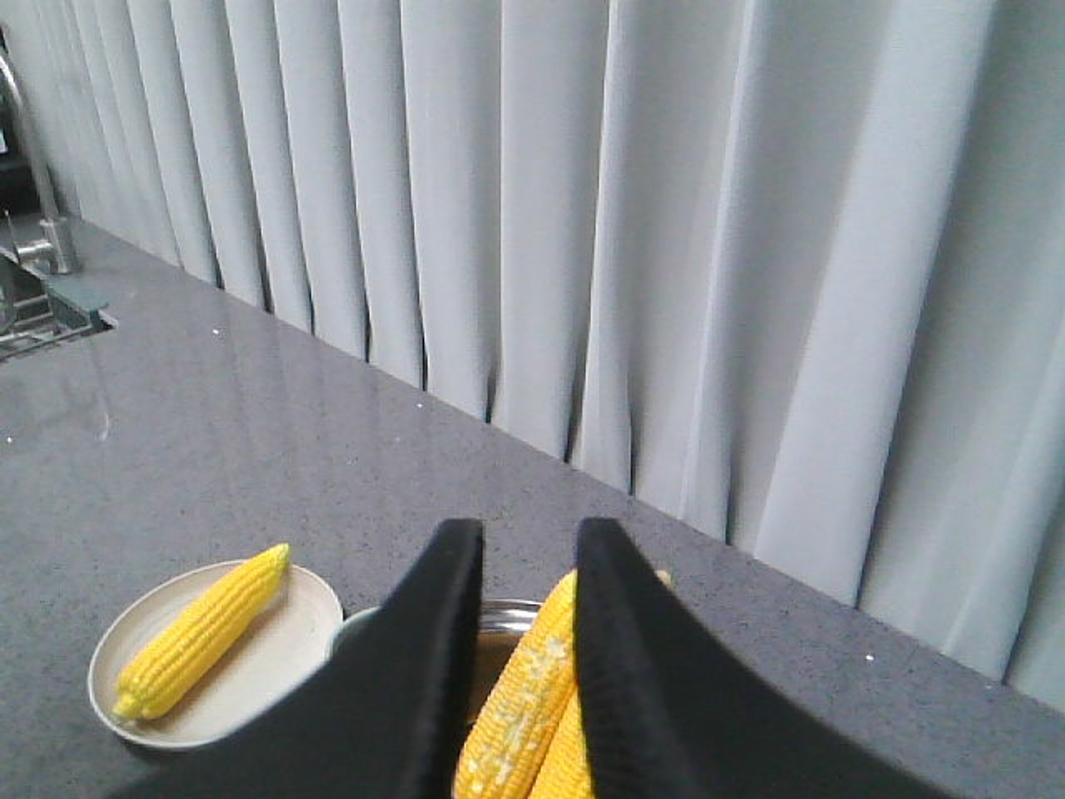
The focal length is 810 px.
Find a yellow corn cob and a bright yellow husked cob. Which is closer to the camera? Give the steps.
Yellow corn cob: pixel (178, 656), depth: about 63.3 cm
Bright yellow husked cob: pixel (563, 769), depth: about 47.2 cm
Comparison: 47.2 < 63.3
Closer: bright yellow husked cob
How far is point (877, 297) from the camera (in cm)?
62.0
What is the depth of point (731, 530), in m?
0.82
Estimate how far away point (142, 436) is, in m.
1.00
